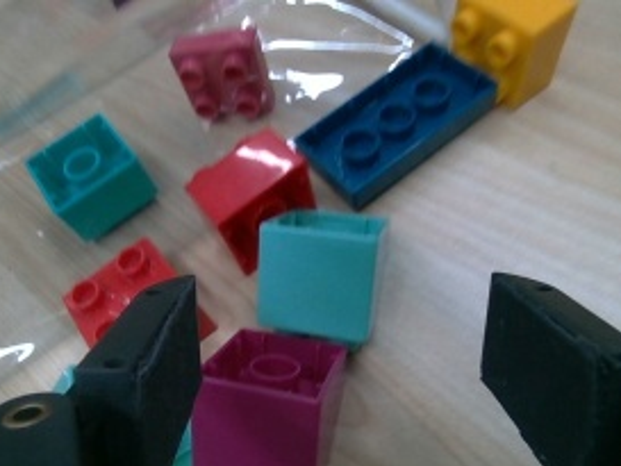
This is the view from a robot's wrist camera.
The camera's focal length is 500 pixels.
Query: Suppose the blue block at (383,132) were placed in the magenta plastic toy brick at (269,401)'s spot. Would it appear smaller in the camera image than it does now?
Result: no
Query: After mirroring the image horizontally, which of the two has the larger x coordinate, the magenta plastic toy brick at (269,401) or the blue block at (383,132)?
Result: the magenta plastic toy brick
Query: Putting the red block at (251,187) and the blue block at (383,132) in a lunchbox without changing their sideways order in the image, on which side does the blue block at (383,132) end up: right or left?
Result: right
